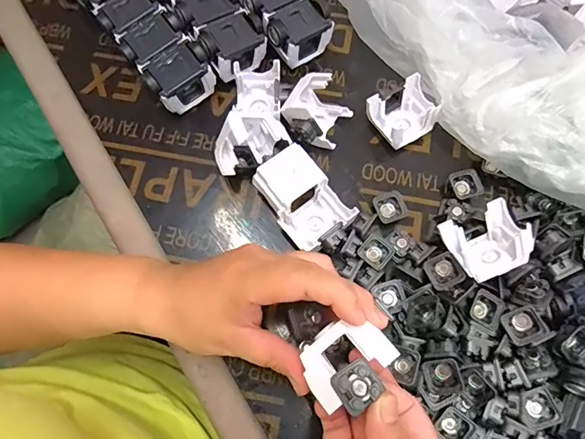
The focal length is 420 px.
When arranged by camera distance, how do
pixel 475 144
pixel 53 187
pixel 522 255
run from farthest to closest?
pixel 53 187, pixel 475 144, pixel 522 255

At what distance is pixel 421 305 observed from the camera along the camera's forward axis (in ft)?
1.106

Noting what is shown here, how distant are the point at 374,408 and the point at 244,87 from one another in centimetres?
31.0

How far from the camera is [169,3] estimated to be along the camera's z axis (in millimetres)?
408

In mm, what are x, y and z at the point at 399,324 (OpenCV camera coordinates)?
(89, 88, 346)

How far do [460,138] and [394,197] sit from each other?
0.078m

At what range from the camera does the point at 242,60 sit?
0.421 meters

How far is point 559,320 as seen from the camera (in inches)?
13.37

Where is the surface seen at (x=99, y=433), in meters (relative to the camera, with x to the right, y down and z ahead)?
(-0.129, 0.143, 0.279)

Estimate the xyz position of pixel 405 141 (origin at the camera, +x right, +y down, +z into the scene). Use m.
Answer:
(0.108, -0.075, 0.400)

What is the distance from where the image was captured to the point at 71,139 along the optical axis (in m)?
0.390

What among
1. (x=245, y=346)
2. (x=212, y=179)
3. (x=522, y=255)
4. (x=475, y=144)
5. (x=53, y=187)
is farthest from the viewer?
(x=53, y=187)

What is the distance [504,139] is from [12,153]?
3.208 feet

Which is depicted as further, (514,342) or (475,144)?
(475,144)

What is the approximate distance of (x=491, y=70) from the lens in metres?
0.353

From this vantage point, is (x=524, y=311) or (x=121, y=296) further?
(x=524, y=311)

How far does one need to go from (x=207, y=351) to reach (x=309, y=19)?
1.048 feet

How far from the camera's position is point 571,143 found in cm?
33.2

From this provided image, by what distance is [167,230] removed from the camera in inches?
15.16

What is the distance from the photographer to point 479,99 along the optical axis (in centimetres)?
35.7

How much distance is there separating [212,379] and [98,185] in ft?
0.662

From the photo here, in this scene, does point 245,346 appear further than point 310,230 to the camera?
No

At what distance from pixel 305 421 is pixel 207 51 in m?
0.338
